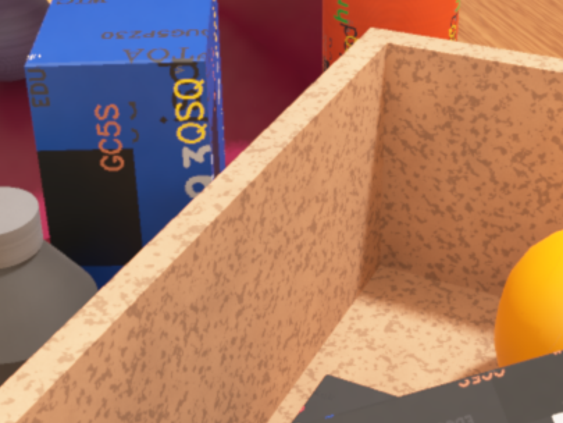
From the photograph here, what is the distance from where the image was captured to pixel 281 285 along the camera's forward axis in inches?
17.65

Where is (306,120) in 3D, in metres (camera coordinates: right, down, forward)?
(0.010, -0.035, 0.438)

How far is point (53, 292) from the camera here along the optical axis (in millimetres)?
378

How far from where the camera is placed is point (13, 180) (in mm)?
625

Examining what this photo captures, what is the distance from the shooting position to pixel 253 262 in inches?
16.48

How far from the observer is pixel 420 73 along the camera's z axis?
0.50 meters

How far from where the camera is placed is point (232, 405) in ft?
1.42

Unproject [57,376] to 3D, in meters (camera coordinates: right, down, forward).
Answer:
(-0.062, 0.045, 0.315)

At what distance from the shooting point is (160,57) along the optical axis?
38.9 centimetres

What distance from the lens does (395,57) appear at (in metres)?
0.50

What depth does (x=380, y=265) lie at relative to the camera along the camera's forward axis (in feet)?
1.83

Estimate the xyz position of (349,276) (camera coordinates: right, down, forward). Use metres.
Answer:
(0.030, 0.029, 0.520)
